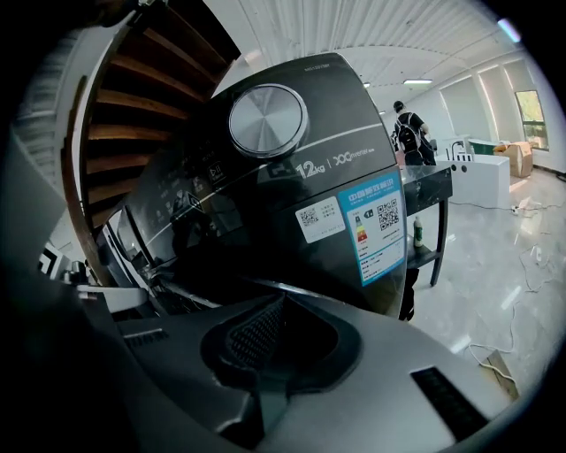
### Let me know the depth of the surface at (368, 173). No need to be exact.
101 mm

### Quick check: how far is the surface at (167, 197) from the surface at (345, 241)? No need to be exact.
209 mm

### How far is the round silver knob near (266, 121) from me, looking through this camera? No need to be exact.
82 mm

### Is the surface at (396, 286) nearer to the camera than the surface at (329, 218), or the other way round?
The surface at (329, 218)

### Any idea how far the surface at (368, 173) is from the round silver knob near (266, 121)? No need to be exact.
93 mm

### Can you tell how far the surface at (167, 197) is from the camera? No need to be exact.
131 mm

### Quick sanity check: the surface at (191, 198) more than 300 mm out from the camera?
Nope

